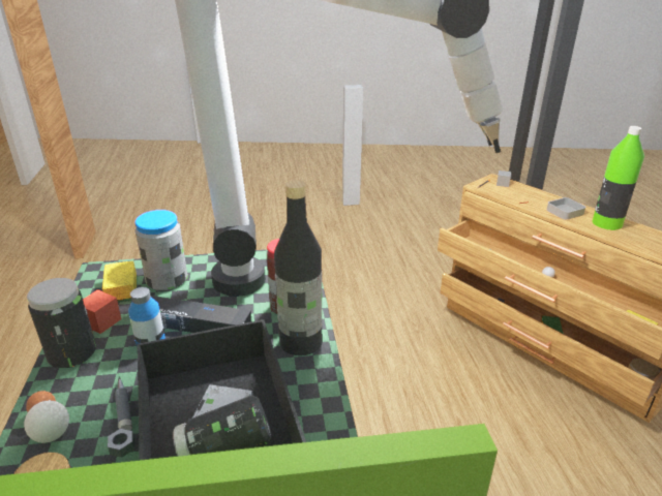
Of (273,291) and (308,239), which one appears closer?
(308,239)

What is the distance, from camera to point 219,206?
3.227 feet

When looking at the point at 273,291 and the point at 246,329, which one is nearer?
the point at 246,329

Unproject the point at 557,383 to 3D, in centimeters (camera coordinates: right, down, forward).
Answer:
(77.7, 46.9, 187.8)

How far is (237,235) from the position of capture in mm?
1000

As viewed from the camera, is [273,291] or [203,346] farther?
[273,291]

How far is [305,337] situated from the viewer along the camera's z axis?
89.7 cm

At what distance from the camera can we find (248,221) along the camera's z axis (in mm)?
1047

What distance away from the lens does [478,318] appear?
212.2 cm

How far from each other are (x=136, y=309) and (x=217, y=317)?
0.139m

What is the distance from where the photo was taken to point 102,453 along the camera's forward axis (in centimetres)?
74.2

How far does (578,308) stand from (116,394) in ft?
4.407

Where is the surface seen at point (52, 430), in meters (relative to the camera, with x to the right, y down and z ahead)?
(-0.385, 0.252, 0.733)

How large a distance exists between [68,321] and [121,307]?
0.613 ft

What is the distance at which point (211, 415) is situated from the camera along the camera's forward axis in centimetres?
69.2

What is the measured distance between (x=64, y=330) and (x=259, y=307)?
34.1cm

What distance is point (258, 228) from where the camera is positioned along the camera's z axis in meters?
2.835

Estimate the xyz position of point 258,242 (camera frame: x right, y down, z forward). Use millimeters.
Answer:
(-371, -29, 2713)

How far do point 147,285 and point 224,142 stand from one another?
36.6 cm

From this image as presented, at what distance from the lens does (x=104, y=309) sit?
95.7 centimetres

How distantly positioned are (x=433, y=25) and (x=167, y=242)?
62.6 centimetres
